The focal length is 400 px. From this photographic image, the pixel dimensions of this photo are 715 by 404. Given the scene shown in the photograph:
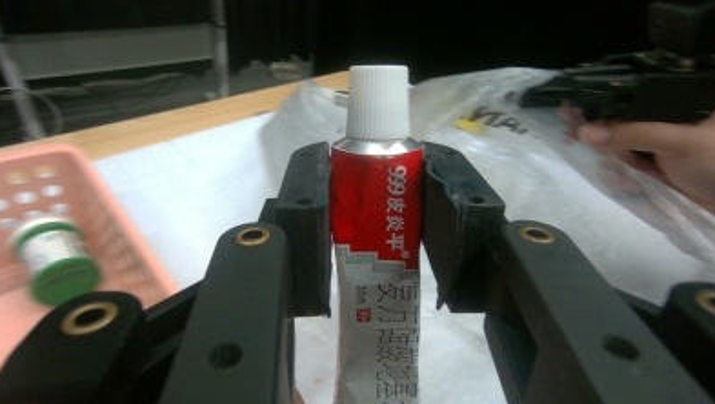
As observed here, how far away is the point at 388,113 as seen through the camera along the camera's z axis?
0.102 metres

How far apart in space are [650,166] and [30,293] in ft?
1.418

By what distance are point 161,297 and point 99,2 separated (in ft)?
5.147

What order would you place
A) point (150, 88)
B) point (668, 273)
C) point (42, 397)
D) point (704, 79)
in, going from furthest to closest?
1. point (150, 88)
2. point (668, 273)
3. point (704, 79)
4. point (42, 397)

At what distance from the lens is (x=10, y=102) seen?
4.248ft

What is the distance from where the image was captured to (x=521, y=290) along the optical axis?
68mm

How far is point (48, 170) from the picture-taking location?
0.258m

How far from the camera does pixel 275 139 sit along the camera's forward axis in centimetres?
33.3

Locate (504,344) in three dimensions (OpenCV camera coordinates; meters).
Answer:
(0.028, 0.027, 0.076)

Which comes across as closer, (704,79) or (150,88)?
(704,79)

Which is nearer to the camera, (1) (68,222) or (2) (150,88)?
(1) (68,222)

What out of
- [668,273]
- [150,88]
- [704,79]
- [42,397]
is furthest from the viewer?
[150,88]

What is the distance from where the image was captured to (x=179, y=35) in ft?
5.124

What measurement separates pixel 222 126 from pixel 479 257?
44.3cm

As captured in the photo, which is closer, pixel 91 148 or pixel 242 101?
pixel 91 148

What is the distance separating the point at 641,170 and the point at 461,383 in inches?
8.20

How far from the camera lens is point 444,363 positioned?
27.4cm

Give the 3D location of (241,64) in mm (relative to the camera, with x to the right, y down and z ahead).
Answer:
(-626, -738, 2098)

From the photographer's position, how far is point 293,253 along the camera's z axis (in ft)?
0.268

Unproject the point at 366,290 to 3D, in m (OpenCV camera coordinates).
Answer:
(0.002, 0.023, 0.102)

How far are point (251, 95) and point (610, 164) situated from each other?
46.0 cm

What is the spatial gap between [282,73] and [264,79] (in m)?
0.132

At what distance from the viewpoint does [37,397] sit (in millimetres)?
44
